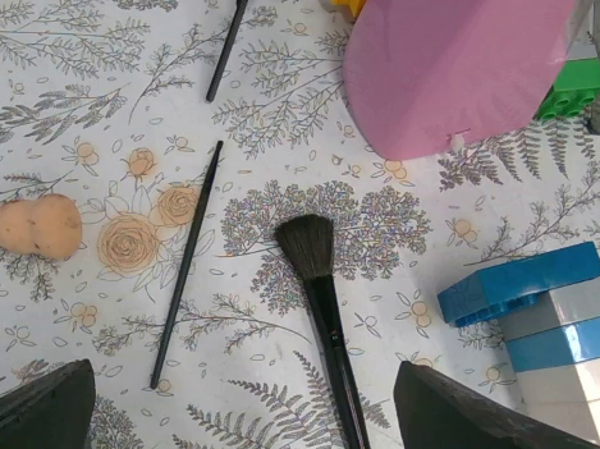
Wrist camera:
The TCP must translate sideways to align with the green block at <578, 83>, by 20.4 centimeters to the right.
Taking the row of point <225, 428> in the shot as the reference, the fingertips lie above it.
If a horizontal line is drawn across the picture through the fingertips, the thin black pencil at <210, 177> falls above it.
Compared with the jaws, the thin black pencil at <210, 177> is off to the left.
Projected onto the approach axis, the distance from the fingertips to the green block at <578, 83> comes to 23.7 centimeters.
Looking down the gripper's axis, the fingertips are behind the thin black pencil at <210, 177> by 21.2 centimeters.
